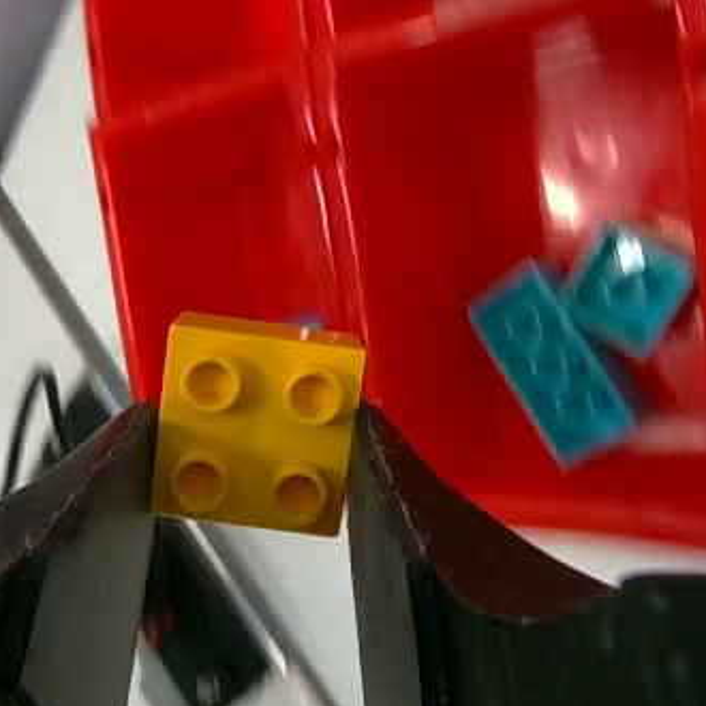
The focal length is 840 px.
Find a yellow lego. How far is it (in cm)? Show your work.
Pixel: (257, 396)
Edges: (245, 525), (270, 323)
Size in the image = √((270 - 245)² + (525 - 323)²) = 204 px
Physical size ≈ 3.4 cm
Depth = focal length × physical size / size in the image = 840 × 3.4 / 204 = 14.0 cm
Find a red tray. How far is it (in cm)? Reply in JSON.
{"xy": [405, 45], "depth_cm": 24.9}
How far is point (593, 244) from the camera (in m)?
0.28
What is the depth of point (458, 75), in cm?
27.8
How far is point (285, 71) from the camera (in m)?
0.28
